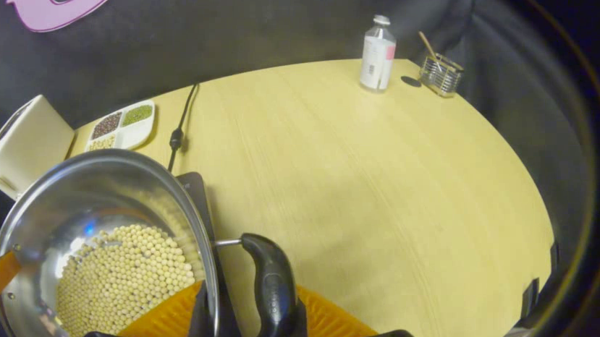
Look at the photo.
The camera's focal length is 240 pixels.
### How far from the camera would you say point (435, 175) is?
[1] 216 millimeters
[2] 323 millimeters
[2] 323 millimeters

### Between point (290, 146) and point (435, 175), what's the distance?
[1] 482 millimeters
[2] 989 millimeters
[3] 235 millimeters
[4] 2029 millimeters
[3] 235 millimeters

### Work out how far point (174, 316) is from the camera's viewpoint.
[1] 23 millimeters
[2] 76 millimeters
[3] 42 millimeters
[2] 76 millimeters

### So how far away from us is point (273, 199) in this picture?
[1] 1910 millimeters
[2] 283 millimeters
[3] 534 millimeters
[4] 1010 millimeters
[2] 283 millimeters

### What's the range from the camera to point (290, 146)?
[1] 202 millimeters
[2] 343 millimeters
[2] 343 millimeters

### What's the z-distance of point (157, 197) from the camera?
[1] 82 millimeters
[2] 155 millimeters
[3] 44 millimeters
[2] 155 millimeters

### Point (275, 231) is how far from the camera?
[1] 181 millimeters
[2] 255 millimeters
[2] 255 millimeters

